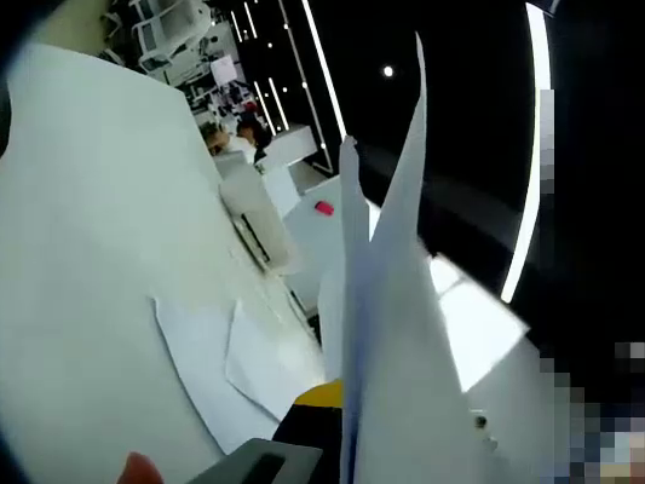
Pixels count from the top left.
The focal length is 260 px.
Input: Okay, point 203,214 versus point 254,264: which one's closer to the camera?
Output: point 203,214
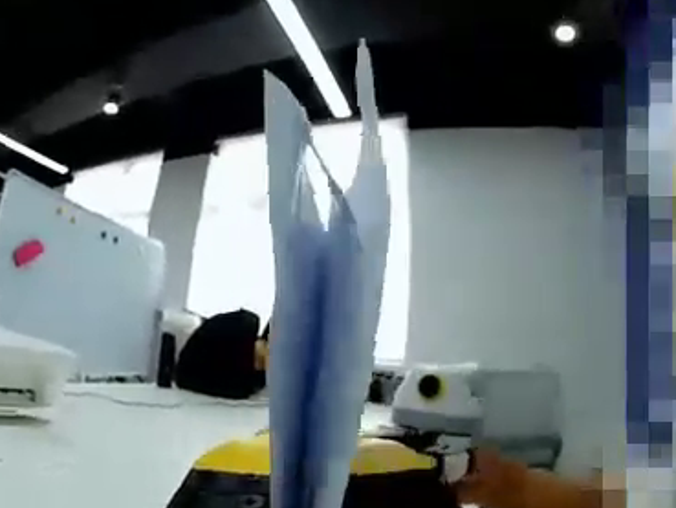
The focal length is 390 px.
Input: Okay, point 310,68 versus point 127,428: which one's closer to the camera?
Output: point 127,428
